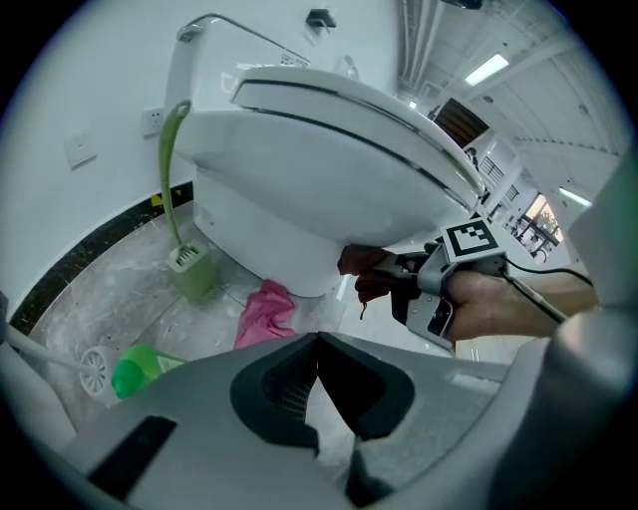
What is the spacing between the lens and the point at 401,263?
0.651 feet

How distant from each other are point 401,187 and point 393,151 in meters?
0.038

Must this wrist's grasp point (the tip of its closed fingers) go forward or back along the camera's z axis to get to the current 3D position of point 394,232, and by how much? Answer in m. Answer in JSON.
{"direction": "forward", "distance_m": 0.083}

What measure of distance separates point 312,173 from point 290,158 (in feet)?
0.102

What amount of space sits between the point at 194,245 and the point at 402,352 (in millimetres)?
428

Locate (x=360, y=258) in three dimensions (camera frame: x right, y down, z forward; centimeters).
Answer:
(7.4, 0.3, 25.5)

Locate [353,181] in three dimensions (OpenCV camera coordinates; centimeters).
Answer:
(3.8, -8.1, 15.0)

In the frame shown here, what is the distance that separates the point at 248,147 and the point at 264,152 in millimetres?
28

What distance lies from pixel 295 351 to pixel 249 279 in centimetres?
38.9

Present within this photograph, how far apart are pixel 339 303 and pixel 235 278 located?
325mm

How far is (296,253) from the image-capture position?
345mm

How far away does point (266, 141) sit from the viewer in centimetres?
14.8

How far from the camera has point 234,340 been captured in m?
0.303

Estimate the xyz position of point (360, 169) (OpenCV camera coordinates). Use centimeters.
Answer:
(4.4, -8.9, 13.8)

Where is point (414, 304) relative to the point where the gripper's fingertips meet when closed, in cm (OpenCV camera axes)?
(11.0, 0.5, 5.2)

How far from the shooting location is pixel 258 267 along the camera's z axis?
414mm

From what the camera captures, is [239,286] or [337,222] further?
[239,286]

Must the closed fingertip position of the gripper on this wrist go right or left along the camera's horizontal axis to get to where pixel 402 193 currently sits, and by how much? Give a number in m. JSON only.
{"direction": "right", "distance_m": 0.083}

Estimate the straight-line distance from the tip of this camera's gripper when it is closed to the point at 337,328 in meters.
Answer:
0.339

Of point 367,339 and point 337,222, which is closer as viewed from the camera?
point 337,222

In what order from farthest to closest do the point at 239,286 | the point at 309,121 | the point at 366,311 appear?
the point at 366,311
the point at 239,286
the point at 309,121

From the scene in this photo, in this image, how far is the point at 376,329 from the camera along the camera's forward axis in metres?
0.438

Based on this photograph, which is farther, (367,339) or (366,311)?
(366,311)

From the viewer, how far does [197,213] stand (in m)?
0.449

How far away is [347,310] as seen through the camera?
17.97 inches

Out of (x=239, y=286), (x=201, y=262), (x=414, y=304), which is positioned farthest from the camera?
(x=239, y=286)

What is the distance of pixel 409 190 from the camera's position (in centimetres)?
13.9
